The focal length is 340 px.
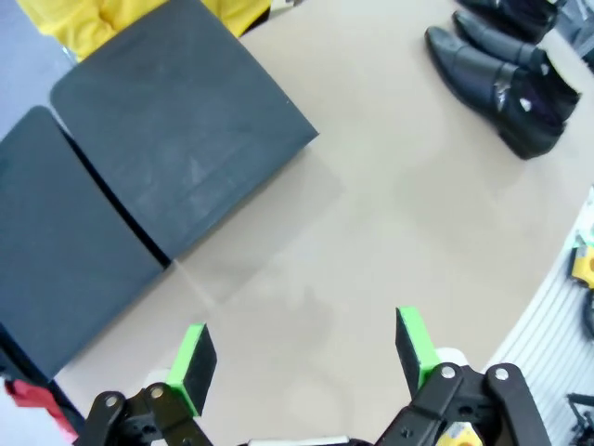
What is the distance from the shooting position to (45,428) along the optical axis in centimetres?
60.4

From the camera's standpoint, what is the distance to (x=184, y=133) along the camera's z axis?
1.101ft

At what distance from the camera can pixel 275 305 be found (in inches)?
15.59

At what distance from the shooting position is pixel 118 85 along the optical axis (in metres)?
0.311

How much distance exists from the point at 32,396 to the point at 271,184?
84.1 centimetres

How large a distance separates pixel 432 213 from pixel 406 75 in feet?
0.717

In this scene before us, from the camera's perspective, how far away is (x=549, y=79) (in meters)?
0.418

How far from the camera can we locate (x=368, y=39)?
0.474m

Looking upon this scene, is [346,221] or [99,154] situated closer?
[99,154]

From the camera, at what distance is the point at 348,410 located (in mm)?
381

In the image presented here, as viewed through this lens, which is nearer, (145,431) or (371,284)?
(145,431)

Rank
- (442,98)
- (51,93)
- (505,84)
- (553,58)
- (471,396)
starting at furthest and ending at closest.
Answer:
(553,58) > (442,98) > (505,84) > (51,93) > (471,396)

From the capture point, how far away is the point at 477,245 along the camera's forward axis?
0.433 meters

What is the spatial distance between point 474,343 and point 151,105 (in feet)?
1.663

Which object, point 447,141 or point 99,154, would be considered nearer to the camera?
point 99,154

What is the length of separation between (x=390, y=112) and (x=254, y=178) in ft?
0.764

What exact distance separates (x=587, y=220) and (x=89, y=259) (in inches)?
38.02

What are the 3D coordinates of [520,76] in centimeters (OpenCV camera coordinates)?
(32.5, -22.2, 38.4)

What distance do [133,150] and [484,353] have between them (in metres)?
0.518

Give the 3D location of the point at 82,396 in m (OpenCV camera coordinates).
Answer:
(-0.291, 0.226, 0.347)

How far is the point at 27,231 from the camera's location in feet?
0.946

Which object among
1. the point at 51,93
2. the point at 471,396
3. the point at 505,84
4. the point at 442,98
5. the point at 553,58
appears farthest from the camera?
the point at 553,58

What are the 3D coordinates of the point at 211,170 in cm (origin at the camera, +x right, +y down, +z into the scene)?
(-9.2, -6.1, 34.5)
